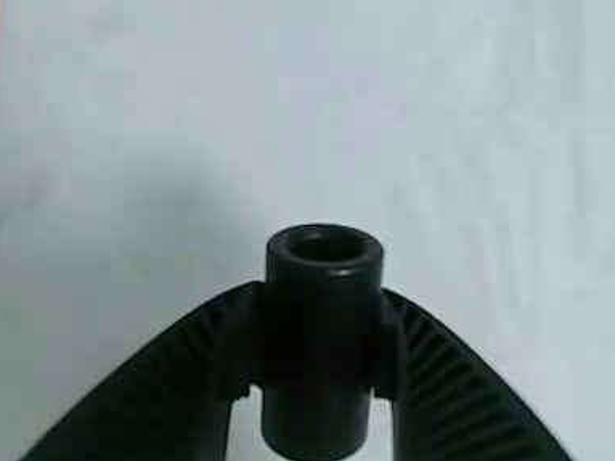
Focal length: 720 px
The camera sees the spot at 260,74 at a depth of seventeen centimetres.
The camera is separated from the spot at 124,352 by sixteen centimetres.
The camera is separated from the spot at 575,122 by seventeen centimetres.
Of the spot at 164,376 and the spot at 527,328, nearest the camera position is the spot at 164,376.
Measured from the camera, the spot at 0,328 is sixteen centimetres away.
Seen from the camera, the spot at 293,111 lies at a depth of seventeen centimetres.
